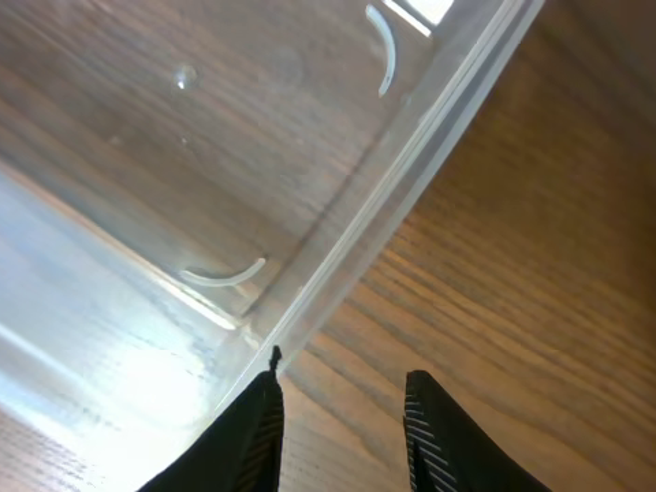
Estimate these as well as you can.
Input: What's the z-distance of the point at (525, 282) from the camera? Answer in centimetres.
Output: about 20.6 cm
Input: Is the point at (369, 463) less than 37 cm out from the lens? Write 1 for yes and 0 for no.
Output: 1
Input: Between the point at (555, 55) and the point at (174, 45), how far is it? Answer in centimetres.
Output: about 17.2 cm
